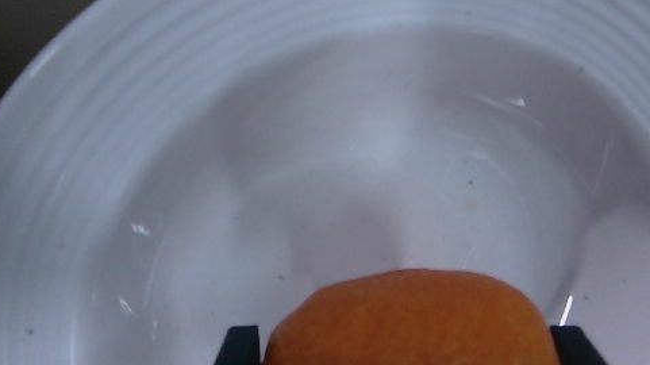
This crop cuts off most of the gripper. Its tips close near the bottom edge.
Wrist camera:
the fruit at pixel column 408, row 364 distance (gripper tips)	4cm
